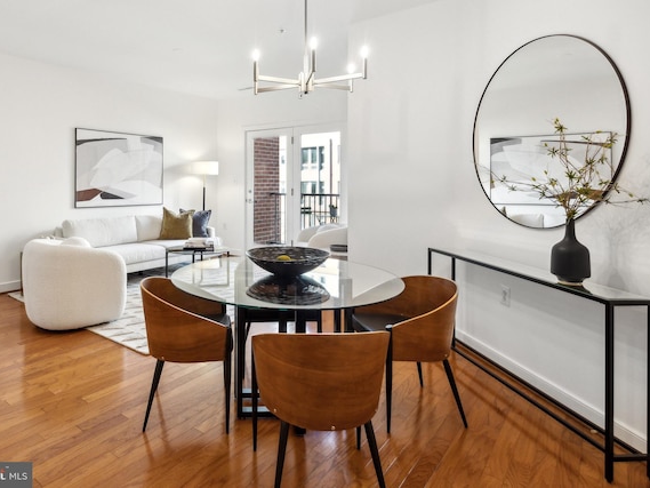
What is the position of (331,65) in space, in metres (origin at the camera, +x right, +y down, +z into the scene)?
(0.08, -2.07, 4.96)

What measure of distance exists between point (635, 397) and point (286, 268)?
1716 mm

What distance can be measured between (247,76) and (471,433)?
485 centimetres

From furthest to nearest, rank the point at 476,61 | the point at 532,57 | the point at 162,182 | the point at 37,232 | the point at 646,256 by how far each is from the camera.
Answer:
the point at 162,182
the point at 37,232
the point at 476,61
the point at 532,57
the point at 646,256

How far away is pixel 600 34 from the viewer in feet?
6.90

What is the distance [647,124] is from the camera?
6.18ft

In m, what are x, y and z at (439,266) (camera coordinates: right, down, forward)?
(0.89, 0.18, 3.34)

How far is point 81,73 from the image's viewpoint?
518 cm

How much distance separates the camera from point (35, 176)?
15.9 feet

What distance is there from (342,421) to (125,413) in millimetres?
1346

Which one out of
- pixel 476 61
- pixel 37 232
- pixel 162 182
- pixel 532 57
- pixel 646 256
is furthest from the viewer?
pixel 162 182

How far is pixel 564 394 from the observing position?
7.70 ft

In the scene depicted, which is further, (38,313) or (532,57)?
(38,313)

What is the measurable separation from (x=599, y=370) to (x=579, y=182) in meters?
0.95

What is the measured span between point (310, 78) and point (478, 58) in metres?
1.26

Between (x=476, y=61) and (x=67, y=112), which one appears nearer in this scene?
(x=476, y=61)

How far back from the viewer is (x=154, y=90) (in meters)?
6.06

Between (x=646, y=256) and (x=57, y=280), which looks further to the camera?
(x=57, y=280)

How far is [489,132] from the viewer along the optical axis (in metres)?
2.84

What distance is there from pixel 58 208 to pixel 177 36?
2.63 m

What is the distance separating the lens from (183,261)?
19.7 feet

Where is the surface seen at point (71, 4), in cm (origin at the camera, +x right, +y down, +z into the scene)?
(-197, -187, 328)

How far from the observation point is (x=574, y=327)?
7.53 ft
